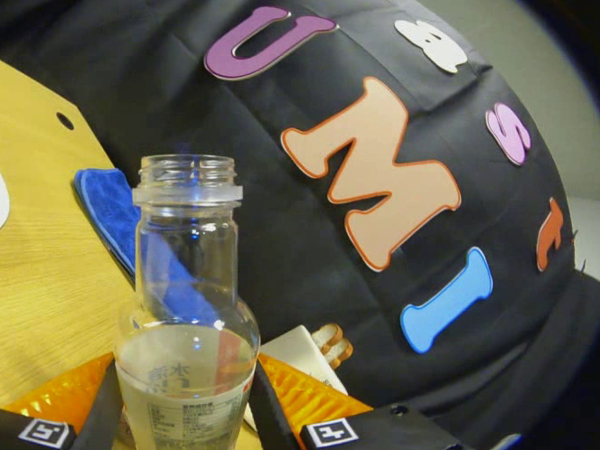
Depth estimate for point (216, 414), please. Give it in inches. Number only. 3.6
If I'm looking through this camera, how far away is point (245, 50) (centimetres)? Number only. 57.4
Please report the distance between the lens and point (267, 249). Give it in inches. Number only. 22.7
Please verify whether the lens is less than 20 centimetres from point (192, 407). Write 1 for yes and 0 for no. 1
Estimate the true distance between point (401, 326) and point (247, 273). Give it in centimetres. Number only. 38.8
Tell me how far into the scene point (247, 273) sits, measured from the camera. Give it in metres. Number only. 0.573
